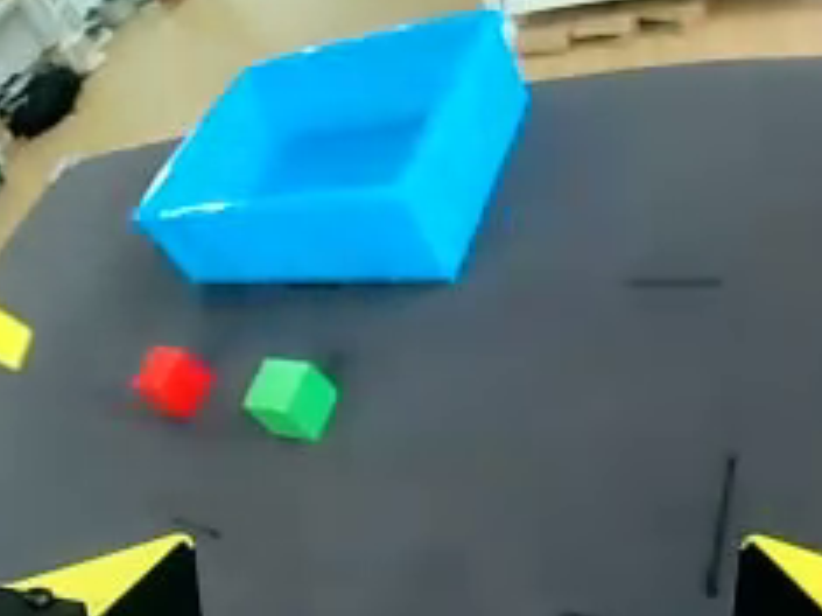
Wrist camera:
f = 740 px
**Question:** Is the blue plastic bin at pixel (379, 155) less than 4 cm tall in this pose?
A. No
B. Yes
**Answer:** A

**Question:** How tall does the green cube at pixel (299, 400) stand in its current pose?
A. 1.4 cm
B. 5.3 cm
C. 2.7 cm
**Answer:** C

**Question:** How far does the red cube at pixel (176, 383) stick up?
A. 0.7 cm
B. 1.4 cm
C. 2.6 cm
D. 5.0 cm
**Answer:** C

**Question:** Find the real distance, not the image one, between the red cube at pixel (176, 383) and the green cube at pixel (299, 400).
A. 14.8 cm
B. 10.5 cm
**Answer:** B

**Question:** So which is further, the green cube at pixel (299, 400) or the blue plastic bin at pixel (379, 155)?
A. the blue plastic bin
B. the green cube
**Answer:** A

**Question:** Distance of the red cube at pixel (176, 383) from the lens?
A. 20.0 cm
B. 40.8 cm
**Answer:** B

